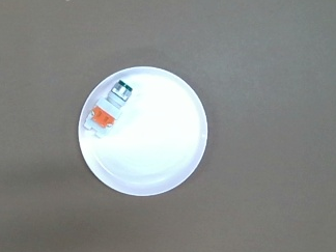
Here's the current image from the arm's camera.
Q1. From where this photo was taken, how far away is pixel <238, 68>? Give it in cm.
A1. 60.1 centimeters

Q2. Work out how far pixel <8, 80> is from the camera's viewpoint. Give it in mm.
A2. 581 millimeters

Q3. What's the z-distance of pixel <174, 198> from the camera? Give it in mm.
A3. 602 millimeters

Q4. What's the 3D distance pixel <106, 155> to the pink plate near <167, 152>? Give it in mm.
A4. 91 millimeters

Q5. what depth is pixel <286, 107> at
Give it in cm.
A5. 60.7 centimeters

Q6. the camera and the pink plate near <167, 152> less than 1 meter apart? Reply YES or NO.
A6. YES

